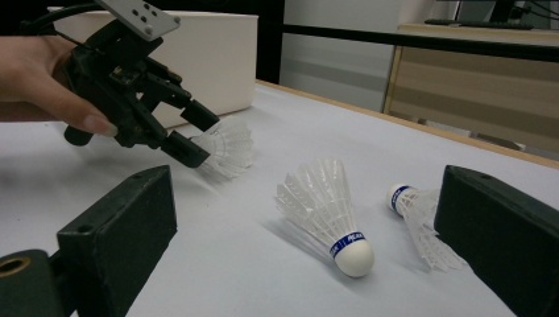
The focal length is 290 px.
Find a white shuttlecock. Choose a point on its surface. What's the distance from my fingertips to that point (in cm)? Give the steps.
Where the fingertips would meet: pixel (301, 174), depth ≈ 11.2 cm
White shuttlecock: pixel (313, 201), depth ≈ 20.4 cm
Forward = object depth - fingertip depth = 20.4 - 11.2 = 9.2 cm
Right of the fingertips ≈ 1.5 cm
Down from the fingertips ≈ 2.4 cm
Straight-line distance = √(forward² + right² + down²) = √(9.2² + 1.5² + 2.4²) = 9.6 cm
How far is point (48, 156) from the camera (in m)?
0.320
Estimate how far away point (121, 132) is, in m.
0.238
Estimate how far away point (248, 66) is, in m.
0.457
